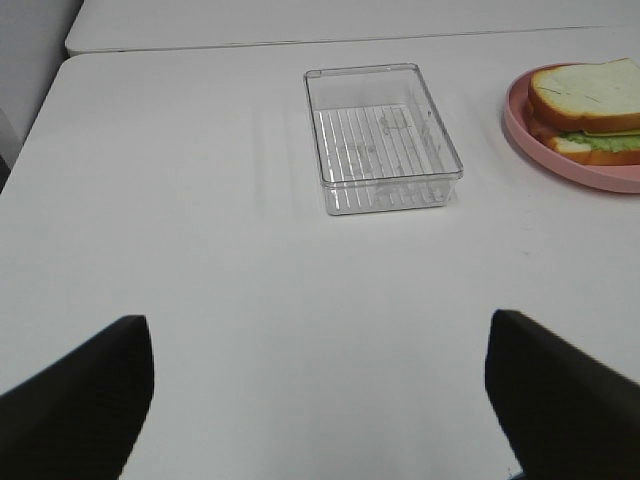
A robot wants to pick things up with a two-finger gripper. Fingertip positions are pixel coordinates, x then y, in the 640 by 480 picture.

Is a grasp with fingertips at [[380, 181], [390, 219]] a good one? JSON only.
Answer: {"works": true}

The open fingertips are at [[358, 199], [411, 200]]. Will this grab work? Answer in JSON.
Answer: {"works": false, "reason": "too_narrow"}

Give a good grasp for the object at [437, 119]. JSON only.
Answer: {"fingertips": [[404, 128], [450, 123]]}

